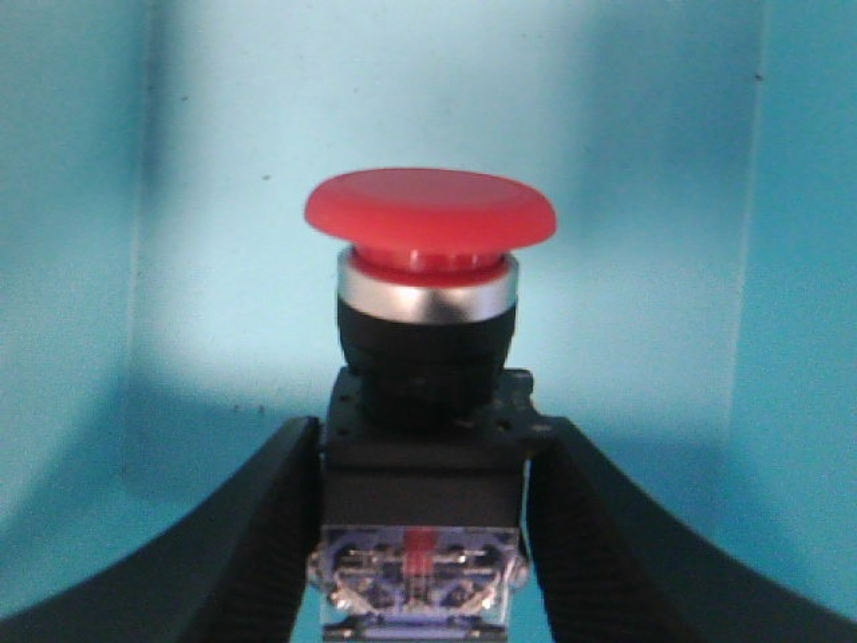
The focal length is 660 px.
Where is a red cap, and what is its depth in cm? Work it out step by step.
Position in the image: (411, 220)
Opposite edges: (308, 221), (555, 221)
Span in the image = 555 - 308 = 247 px
Actual span: about 3.7 cm
Depth = focal length * actual span / span in the image = 660 * 3.7 / 247 = 9.9 cm
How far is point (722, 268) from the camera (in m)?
0.245
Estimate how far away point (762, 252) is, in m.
0.231
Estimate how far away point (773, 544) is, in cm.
21.4
